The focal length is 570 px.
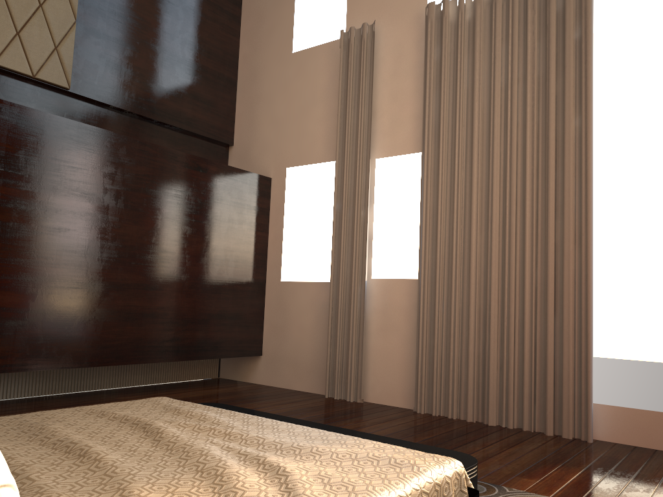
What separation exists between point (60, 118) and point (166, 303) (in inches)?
64.5

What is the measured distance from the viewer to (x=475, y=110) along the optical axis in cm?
443

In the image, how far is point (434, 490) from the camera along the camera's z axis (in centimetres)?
154

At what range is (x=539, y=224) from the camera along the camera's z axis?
411 centimetres

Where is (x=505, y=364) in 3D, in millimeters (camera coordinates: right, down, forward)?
(1245, 828, 4112)

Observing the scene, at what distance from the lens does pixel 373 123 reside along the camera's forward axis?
5143mm

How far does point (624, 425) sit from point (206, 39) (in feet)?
16.8

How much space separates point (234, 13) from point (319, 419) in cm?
449

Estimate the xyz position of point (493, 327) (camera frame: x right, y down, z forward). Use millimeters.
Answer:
(1175, 572, 4175)

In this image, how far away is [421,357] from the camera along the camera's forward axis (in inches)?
178

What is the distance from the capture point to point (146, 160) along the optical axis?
465 centimetres

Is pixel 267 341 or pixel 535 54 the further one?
pixel 267 341

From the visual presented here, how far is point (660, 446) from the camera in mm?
3577

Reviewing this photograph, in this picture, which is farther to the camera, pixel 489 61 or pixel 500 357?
pixel 489 61

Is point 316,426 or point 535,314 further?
point 535,314

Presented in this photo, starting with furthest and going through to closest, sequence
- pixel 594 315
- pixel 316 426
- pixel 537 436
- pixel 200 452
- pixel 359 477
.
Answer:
pixel 594 315 → pixel 537 436 → pixel 316 426 → pixel 200 452 → pixel 359 477

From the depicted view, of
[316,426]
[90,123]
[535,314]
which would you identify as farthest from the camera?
[90,123]

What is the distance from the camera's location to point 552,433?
152 inches

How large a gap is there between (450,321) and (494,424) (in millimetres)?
805

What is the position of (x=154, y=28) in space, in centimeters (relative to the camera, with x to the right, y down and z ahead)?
(-168, -208, 544)

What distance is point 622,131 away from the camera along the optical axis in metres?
4.47

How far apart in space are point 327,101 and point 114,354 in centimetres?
296

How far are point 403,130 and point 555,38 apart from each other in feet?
4.47
